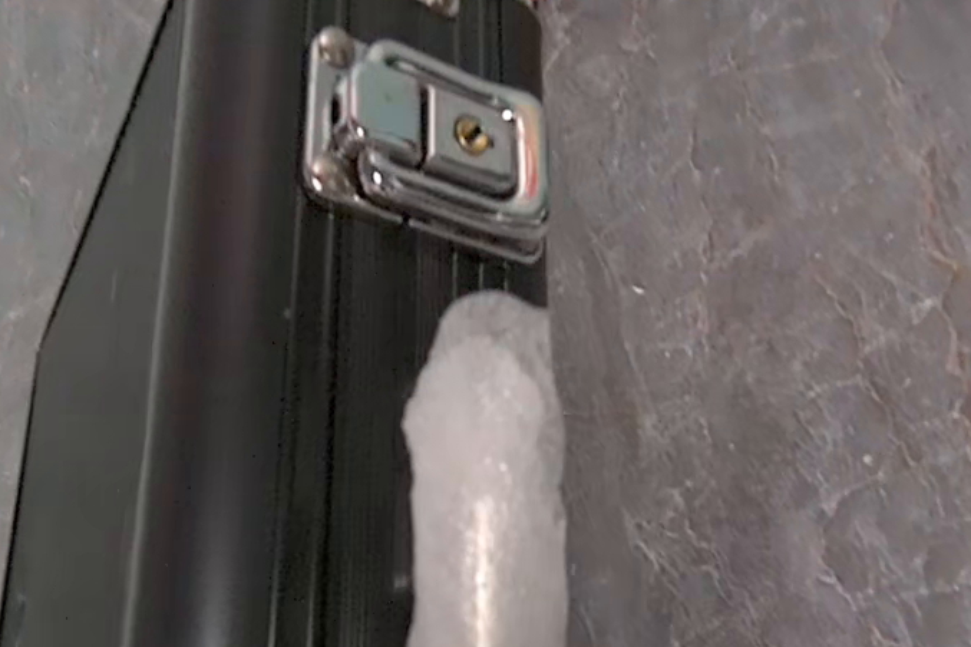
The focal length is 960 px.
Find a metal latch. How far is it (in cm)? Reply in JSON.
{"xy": [429, 145], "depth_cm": 12.0}
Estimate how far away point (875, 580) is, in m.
0.21
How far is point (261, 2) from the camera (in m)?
0.12
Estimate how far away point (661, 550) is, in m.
0.24
